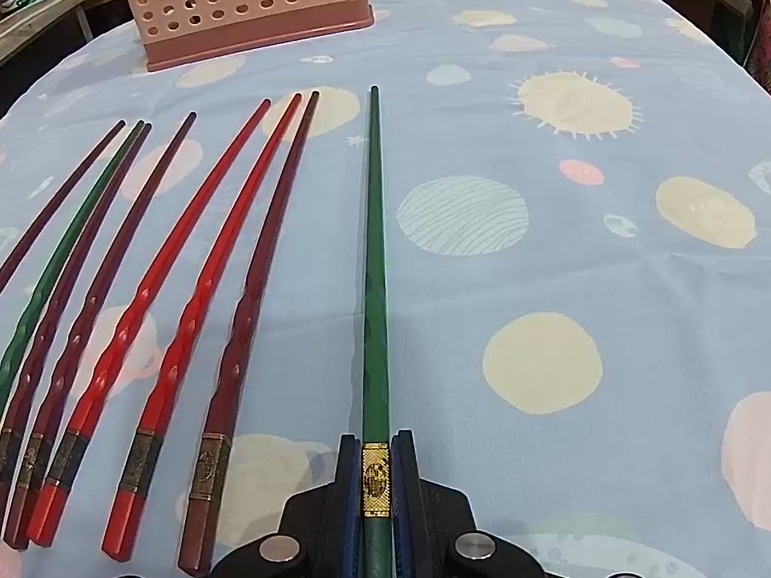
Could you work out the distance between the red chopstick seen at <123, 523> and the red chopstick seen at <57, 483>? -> 1.2 in
